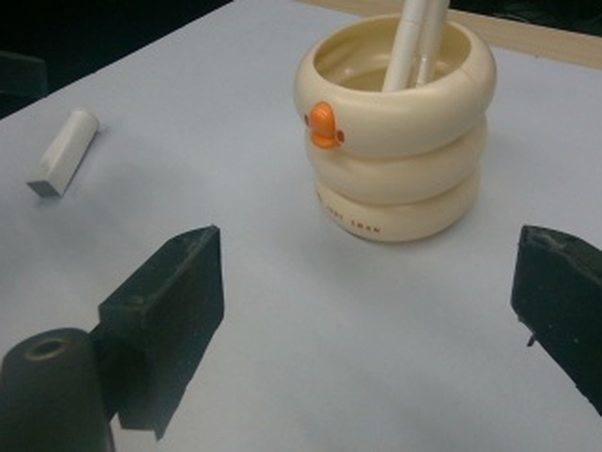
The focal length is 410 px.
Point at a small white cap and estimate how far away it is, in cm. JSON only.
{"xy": [64, 149], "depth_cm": 32.9}
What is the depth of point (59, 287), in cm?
25.9
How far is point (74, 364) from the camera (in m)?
0.06
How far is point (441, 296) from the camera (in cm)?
21.6
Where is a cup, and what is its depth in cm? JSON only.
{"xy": [394, 132], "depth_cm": 17.6}
